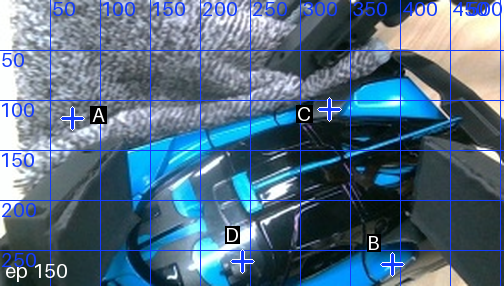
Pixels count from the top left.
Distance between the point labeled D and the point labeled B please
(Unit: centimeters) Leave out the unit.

4.0

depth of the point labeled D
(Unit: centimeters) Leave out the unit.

9.2

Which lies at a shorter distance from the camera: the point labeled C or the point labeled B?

point labeled B

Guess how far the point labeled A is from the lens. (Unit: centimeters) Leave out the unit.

11.6

